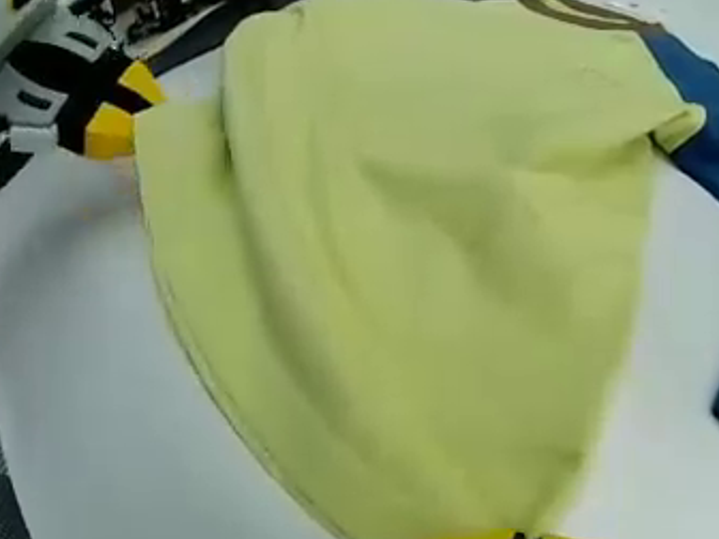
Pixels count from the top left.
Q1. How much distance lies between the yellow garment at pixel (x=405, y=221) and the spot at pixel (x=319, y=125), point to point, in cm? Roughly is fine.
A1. 8

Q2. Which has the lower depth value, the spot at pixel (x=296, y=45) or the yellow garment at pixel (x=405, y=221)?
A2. yellow garment at pixel (x=405, y=221)

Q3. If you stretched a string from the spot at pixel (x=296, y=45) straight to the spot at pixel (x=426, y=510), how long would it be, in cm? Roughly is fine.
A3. 27

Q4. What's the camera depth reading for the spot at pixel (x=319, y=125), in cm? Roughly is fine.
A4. 22

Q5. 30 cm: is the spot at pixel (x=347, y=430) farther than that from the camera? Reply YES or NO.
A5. NO

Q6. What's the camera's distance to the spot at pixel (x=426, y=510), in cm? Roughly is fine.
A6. 11

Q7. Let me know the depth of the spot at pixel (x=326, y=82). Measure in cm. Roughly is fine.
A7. 25

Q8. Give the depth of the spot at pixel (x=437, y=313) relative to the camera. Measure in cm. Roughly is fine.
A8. 15

